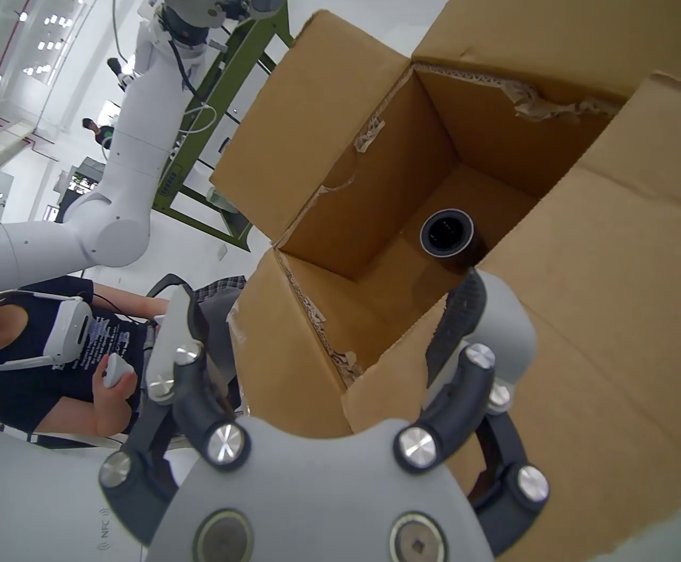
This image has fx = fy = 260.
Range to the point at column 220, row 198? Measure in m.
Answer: 1.073 m.
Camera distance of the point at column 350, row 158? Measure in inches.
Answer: 10.2 in.
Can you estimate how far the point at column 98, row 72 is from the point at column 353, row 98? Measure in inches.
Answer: 238.2 in.
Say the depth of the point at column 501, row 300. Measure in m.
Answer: 0.083 m.
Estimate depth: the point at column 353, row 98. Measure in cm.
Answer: 24.3 cm.
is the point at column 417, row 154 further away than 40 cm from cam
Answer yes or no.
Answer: No.
